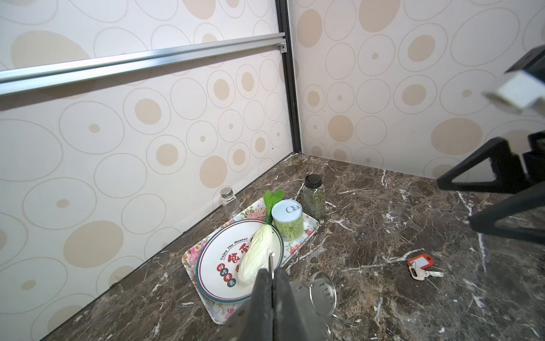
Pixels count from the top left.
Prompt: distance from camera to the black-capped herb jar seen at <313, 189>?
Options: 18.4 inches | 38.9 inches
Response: 18.4 inches

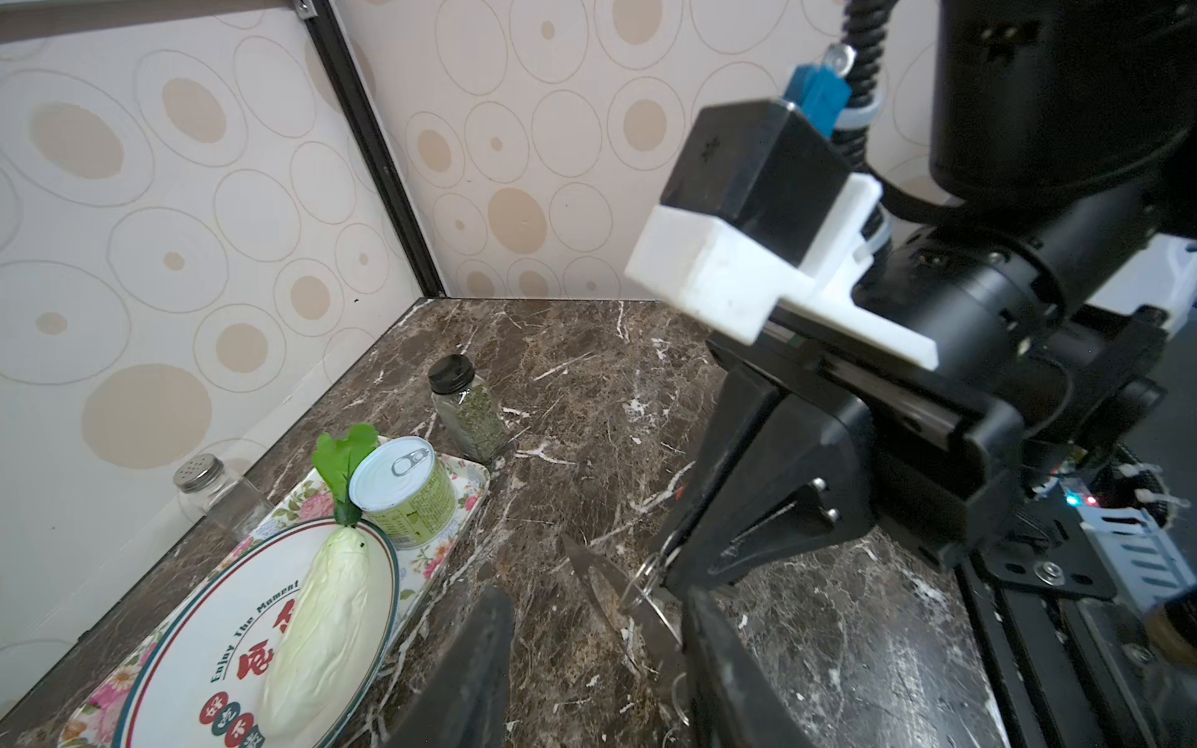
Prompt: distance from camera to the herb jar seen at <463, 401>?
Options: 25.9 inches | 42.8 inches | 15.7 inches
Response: 15.7 inches

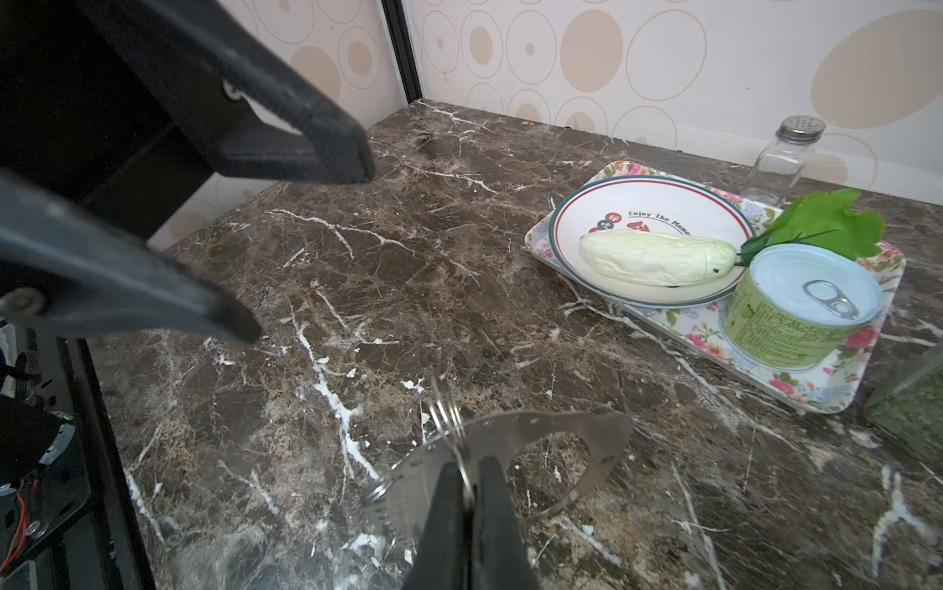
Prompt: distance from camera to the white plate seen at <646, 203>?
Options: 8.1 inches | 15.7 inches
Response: 15.7 inches

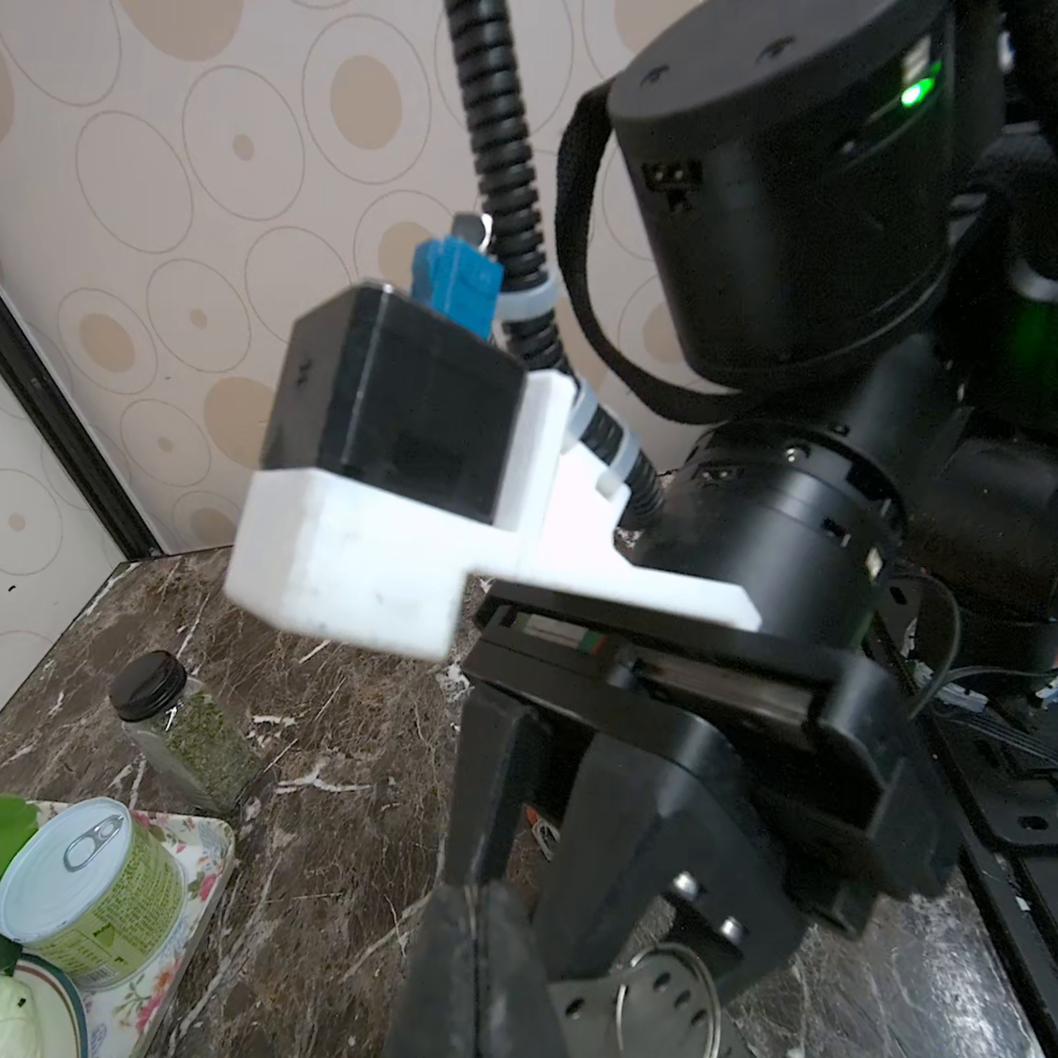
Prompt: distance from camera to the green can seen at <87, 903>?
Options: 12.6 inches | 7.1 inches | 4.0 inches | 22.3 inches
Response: 12.6 inches

